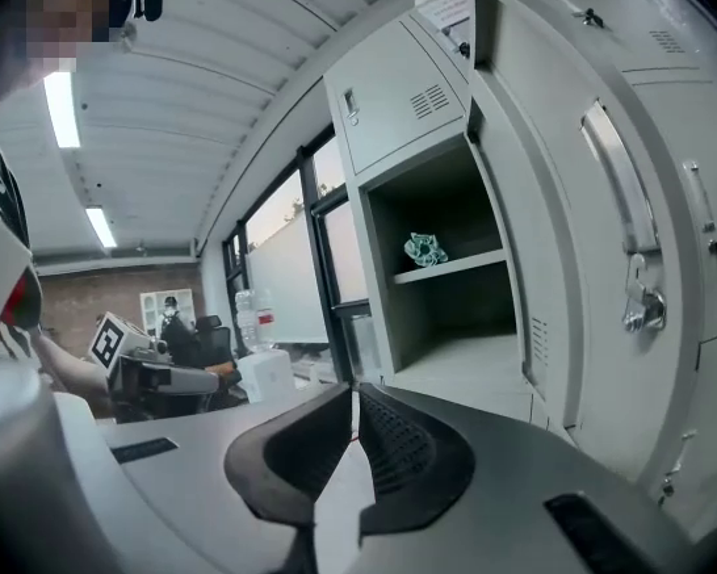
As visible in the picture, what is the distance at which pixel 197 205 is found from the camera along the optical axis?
2389mm

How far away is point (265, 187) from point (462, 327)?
2.475 meters

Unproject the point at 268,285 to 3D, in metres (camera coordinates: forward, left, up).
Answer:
(2.307, 1.094, 0.014)

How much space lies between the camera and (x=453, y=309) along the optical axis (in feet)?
2.288

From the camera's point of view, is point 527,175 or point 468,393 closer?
point 527,175

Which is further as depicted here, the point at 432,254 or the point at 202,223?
the point at 202,223

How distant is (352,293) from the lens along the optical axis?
145.2 centimetres

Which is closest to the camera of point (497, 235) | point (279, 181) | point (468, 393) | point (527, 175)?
point (527, 175)

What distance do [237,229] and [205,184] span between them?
0.841 m

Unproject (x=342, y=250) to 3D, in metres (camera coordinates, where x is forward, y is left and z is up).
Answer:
(1.463, 0.123, 0.274)

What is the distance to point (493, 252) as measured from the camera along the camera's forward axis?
0.310m

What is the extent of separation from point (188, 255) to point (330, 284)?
3902mm

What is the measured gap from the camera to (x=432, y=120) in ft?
0.955

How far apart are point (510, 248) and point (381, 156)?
30.6 centimetres

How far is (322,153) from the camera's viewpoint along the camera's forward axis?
1574 millimetres

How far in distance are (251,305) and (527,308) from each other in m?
1.425

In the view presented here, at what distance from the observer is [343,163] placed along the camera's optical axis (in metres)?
0.437

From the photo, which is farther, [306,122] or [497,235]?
[306,122]

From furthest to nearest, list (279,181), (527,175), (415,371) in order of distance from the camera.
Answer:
(279,181) → (415,371) → (527,175)

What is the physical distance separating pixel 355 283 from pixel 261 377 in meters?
0.896

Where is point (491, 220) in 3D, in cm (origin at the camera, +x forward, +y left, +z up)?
(57.7, -45.0, 22.6)

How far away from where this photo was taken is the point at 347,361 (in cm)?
154.7

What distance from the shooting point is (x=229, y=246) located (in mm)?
3247
